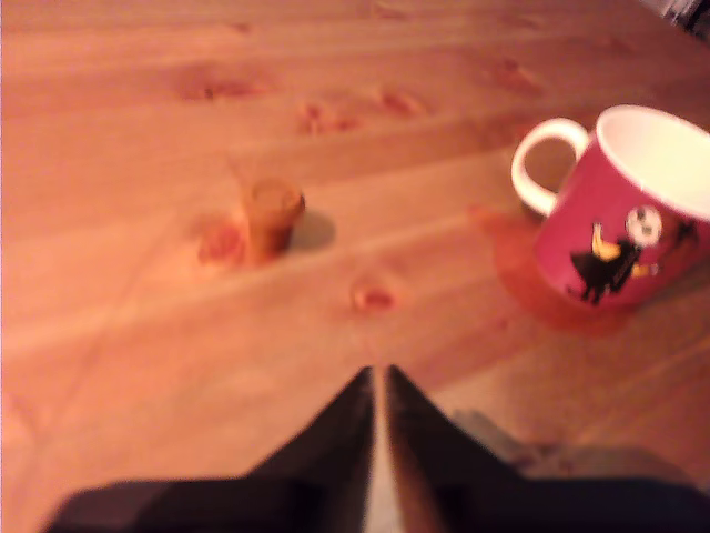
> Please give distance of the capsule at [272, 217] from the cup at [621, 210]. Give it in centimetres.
16.2 centimetres.
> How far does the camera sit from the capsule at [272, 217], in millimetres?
234 millimetres.
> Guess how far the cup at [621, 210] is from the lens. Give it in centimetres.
23.3 centimetres.
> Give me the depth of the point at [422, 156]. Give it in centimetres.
34.4 centimetres.
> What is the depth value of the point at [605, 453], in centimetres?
23.0 centimetres.
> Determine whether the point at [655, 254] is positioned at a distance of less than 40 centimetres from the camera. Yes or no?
Yes.
